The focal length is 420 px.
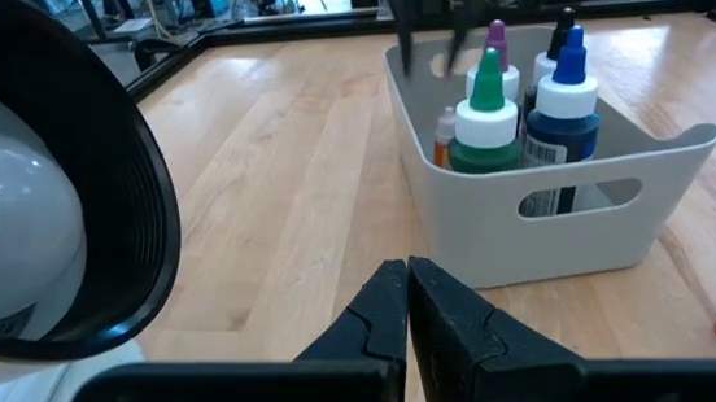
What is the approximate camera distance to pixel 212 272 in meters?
0.27

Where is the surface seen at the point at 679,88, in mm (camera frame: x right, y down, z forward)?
(307, -107, 392)

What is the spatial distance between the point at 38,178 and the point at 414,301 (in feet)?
0.39

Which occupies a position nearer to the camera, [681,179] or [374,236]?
[681,179]

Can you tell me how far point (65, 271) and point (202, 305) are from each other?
0.342 ft

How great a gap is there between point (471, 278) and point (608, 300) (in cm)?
7.1

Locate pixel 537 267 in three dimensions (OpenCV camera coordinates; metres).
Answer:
(0.094, 0.035, 0.218)

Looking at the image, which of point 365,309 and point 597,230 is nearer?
point 365,309

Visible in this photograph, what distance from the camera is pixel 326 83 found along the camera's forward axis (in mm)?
499

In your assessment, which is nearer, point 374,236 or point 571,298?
point 571,298

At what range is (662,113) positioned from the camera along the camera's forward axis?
0.36 m

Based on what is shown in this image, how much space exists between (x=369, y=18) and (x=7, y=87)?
574 millimetres

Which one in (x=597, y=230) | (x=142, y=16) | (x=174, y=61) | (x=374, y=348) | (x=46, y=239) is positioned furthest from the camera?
(x=142, y=16)

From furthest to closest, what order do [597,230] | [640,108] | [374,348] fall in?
[640,108]
[597,230]
[374,348]

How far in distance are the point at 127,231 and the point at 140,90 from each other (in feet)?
1.43

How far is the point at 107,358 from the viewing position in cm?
21.4

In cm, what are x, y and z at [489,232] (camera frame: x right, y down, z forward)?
(6.3, 1.5, 20.0)

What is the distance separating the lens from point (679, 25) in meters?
0.53

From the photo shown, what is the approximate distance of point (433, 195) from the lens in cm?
19.5

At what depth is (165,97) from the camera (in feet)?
1.71

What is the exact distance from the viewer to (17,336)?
12.9cm

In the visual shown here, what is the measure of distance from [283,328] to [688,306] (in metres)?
0.21

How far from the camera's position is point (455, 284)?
87mm
